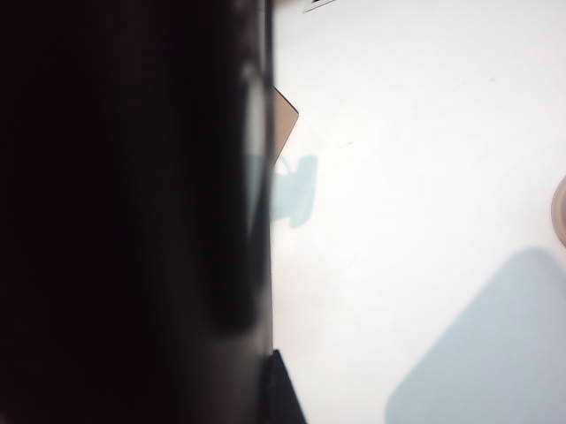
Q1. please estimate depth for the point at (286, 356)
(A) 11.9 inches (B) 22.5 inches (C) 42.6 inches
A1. A

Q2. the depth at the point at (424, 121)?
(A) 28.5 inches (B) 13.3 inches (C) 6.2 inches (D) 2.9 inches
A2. B

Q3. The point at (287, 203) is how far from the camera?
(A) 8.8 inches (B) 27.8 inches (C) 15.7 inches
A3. C

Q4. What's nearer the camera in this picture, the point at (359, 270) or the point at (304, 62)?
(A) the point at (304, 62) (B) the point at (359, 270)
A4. B

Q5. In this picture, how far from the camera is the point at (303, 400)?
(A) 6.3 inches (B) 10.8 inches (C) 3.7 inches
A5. B

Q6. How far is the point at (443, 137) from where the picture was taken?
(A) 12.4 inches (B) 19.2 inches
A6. A

